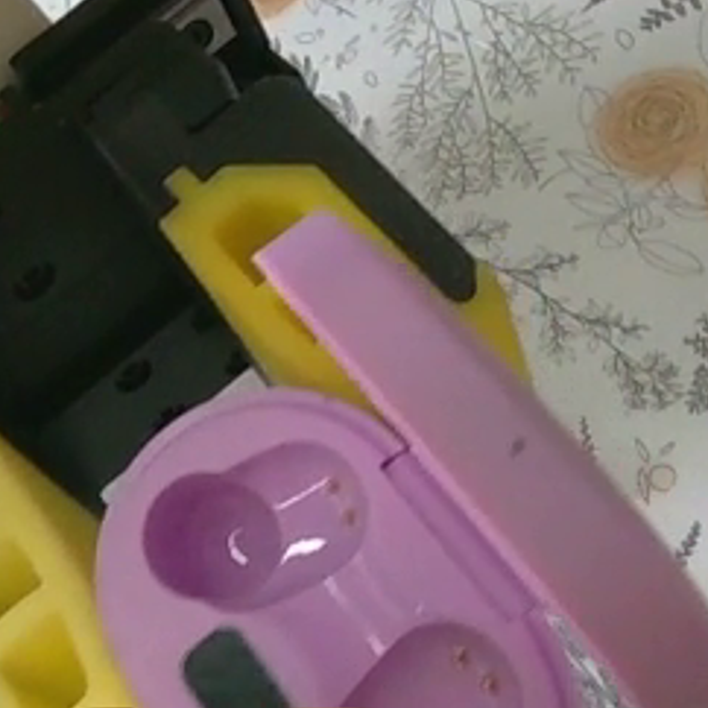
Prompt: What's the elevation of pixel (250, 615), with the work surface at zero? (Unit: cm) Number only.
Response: 21.0

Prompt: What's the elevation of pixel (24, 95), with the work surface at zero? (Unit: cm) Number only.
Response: 21.9

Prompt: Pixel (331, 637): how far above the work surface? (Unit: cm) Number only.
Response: 20.8

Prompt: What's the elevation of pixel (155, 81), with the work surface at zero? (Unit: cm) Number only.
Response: 21.8

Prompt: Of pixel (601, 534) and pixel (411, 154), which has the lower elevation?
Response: pixel (411, 154)

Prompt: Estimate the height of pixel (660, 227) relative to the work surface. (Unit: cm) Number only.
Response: 0.0

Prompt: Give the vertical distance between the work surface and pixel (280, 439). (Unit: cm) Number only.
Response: 21.2

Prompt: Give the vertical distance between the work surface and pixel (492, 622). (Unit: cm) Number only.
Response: 20.6

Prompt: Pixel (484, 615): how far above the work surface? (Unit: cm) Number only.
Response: 20.6

